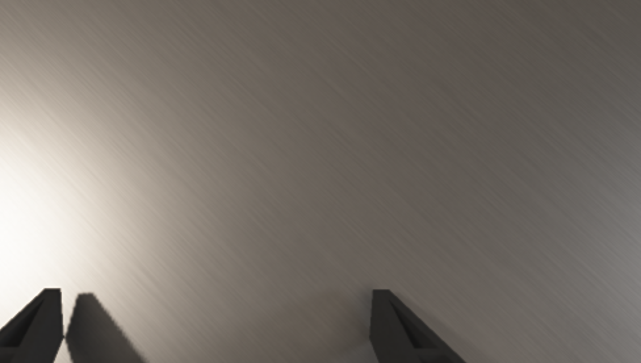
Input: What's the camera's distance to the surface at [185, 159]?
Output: about 0.163 metres
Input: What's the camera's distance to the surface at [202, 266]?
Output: about 0.159 metres
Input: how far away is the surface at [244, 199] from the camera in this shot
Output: about 0.162 metres
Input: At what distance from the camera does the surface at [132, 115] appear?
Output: about 0.163 metres
